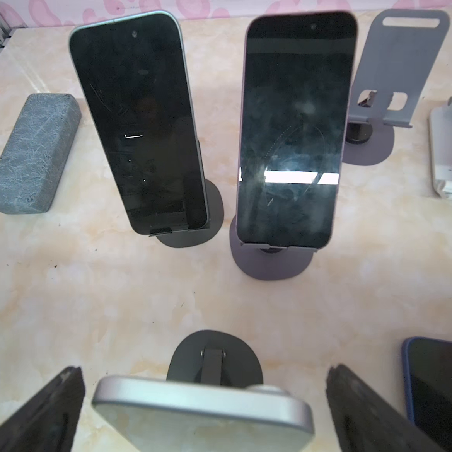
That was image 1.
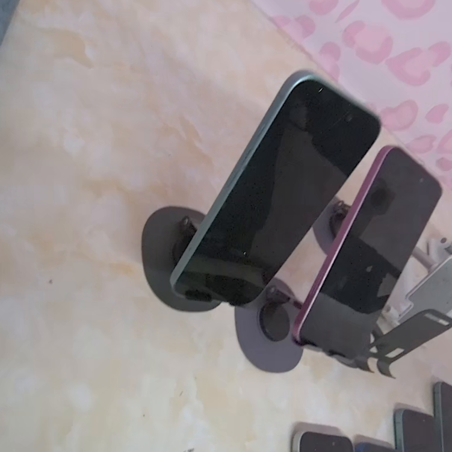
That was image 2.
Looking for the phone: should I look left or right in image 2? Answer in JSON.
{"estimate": "right"}
